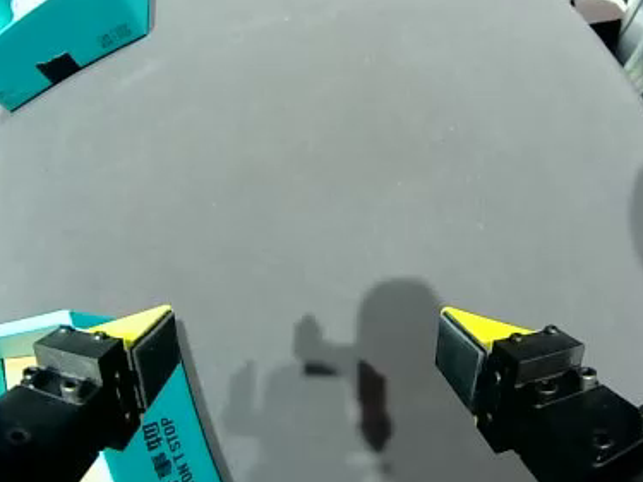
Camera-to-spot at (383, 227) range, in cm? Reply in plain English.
From where the picture was taken, the spot at (383, 227) is about 31.9 cm away.
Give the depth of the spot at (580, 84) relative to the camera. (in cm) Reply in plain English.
From the viewpoint of this photo, the spot at (580, 84) is 32.7 cm away.
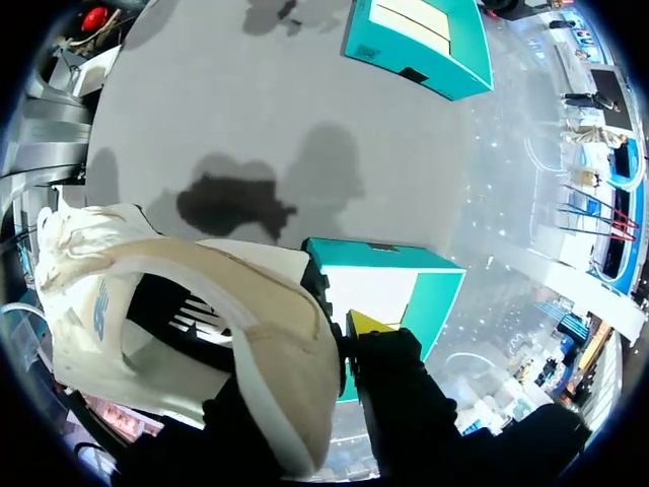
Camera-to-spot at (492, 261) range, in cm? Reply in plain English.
From where the picture was taken, the spot at (492, 261) is about 58.8 cm away.
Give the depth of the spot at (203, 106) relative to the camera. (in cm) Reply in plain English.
From the viewpoint of this photo, the spot at (203, 106) is 31.1 cm away.
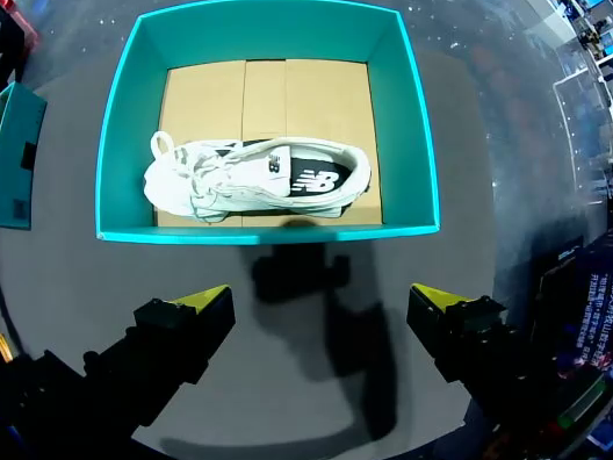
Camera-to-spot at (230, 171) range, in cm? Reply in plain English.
From where the picture was taken, the spot at (230, 171) is about 24.4 cm away.
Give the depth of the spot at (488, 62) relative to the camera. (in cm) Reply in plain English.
From the viewpoint of this photo, the spot at (488, 62) is 121.4 cm away.
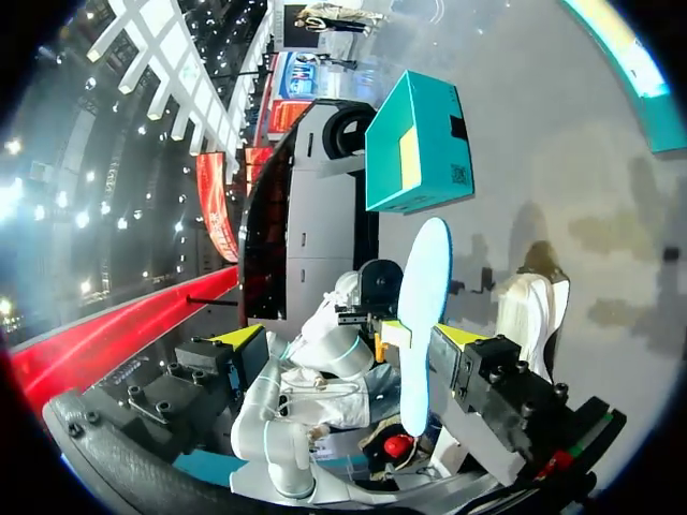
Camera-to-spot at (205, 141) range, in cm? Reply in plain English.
From where the picture was taken, the spot at (205, 141) is about 598.3 cm away.
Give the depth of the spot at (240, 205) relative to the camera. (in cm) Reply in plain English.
From the viewpoint of this photo, the spot at (240, 205) is 633.5 cm away.
